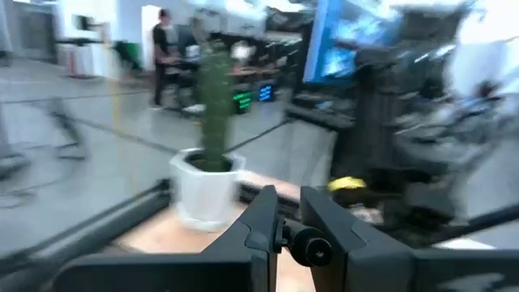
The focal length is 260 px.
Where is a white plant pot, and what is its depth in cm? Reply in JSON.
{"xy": [206, 190], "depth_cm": 50.6}
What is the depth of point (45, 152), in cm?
262.7
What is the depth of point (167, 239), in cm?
51.0
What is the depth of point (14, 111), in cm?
353.7
